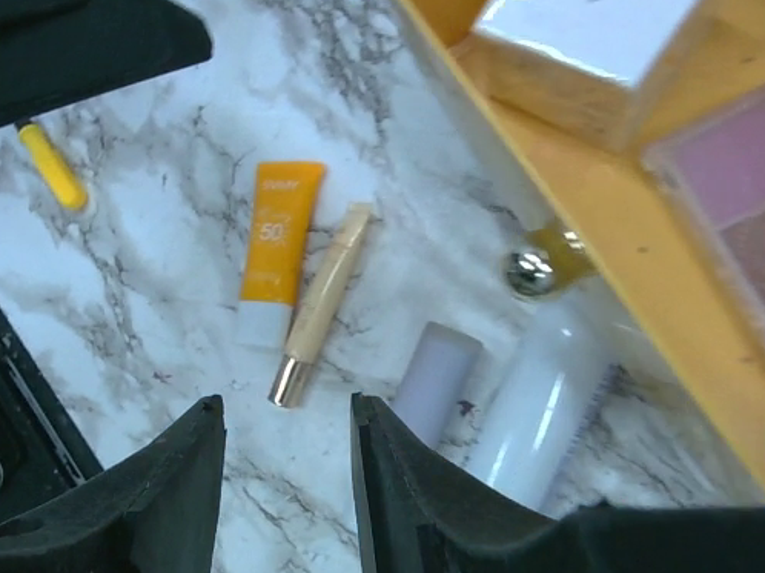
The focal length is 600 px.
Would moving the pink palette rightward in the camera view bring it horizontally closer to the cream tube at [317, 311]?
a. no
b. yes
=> a
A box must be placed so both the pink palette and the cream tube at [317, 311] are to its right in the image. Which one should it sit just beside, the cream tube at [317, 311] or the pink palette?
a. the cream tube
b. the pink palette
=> a
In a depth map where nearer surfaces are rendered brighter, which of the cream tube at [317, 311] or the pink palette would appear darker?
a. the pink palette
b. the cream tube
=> b
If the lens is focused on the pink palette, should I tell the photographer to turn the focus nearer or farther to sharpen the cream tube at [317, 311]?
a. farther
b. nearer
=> a
